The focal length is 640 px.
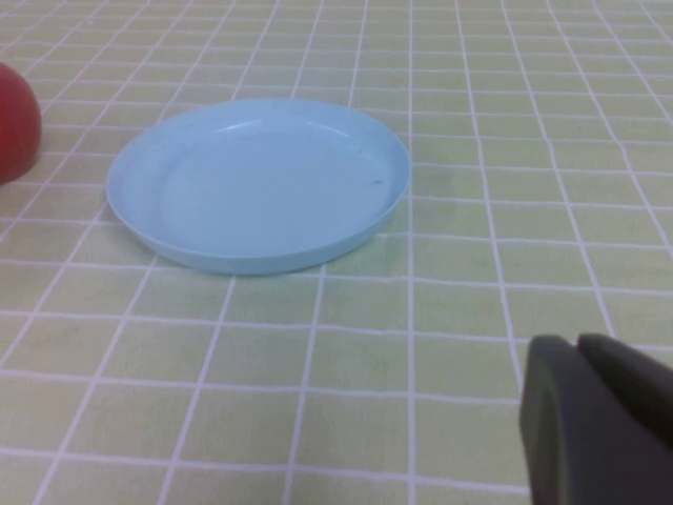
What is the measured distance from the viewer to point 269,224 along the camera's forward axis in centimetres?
39.5

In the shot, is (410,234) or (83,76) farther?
(83,76)

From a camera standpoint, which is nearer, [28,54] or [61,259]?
[61,259]

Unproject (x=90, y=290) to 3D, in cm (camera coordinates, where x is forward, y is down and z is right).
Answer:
(35.3, 1.4, -13.4)

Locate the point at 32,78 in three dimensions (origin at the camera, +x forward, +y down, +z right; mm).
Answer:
(575, -168, -270)

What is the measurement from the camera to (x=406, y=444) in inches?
10.82

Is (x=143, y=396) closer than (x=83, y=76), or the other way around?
(x=143, y=396)

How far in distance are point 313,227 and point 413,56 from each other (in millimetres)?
288

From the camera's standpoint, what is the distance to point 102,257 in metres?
0.38

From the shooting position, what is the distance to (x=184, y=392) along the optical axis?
29.8 centimetres

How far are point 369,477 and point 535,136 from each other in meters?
0.32

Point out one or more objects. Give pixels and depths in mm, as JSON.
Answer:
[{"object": "blue plate", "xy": [259, 183], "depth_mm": 432}]

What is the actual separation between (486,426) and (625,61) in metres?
0.45

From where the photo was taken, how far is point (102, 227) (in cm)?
39.8

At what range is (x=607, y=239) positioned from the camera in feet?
1.26

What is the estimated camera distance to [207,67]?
1.938 feet

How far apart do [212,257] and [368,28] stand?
0.41m

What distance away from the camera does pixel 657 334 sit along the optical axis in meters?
0.32
